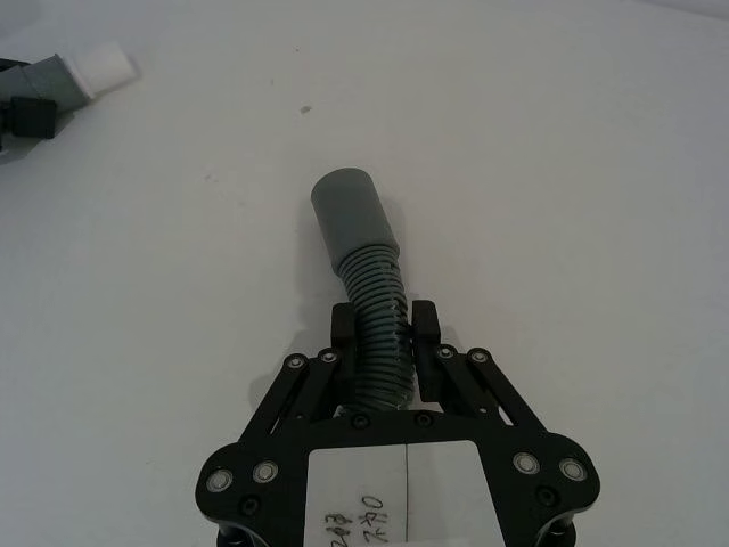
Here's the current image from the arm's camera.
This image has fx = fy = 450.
Find the distance between the spot at pixel (415, 341) and the spot at pixel (359, 503). I need it in centimeters.
7.0

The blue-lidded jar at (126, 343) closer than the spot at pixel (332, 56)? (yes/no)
Blue-lidded jar not found

